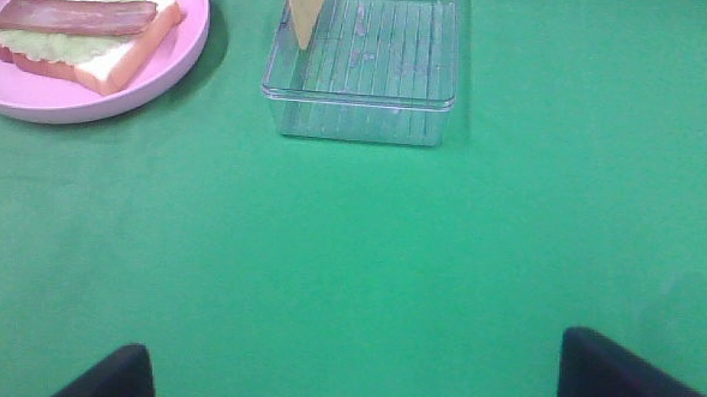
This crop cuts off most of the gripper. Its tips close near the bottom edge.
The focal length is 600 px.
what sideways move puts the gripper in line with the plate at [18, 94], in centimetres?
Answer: Around 24.7 cm left.
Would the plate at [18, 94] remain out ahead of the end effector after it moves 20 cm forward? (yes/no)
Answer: yes
